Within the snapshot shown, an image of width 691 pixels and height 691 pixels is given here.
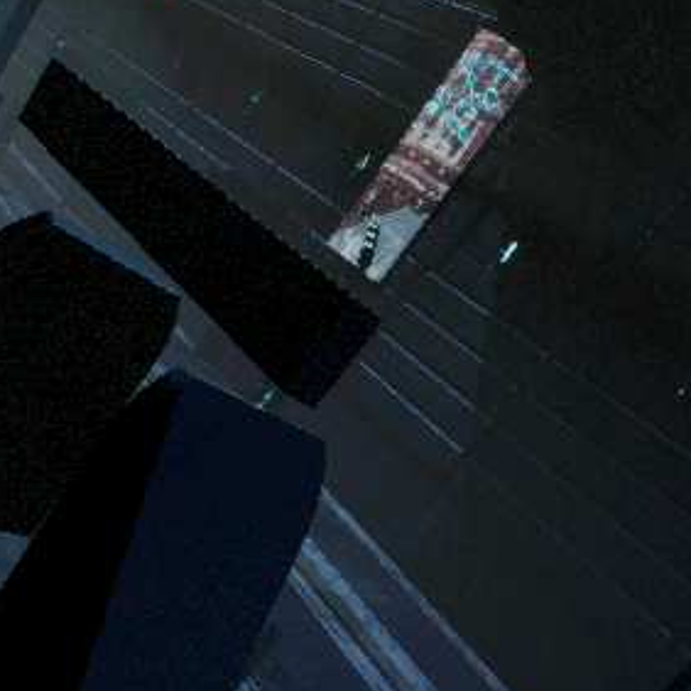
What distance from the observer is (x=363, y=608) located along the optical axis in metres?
14.3

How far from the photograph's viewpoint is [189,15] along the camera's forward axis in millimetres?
32490

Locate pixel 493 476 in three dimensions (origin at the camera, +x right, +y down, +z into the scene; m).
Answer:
(3.32, 3.08, 18.07)

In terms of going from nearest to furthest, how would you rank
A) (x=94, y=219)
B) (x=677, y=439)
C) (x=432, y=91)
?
(x=677, y=439) < (x=432, y=91) < (x=94, y=219)

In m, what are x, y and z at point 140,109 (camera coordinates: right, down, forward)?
(-8.09, -8.79, 32.40)

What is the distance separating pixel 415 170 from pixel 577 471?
395 inches

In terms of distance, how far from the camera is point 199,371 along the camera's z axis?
2279cm

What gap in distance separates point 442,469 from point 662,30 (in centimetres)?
936

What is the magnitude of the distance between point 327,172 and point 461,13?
17.3 feet

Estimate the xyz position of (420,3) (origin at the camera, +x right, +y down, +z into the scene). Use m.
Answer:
(1.90, -9.24, 25.19)

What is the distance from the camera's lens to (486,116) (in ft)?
73.4

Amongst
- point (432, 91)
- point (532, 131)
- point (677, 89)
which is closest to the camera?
point (677, 89)

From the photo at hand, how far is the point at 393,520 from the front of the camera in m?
19.2

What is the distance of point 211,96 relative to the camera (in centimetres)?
3018

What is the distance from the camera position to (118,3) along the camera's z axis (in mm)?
36742

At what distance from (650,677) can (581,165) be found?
11503mm

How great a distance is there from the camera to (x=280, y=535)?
1263 millimetres

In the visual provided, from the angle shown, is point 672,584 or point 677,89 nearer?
point 672,584

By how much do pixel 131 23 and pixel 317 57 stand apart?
12.3m

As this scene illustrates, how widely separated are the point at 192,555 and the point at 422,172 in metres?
22.5

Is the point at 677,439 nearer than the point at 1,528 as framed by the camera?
No

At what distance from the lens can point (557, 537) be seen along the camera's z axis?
16.6m

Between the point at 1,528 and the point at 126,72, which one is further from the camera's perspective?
the point at 126,72
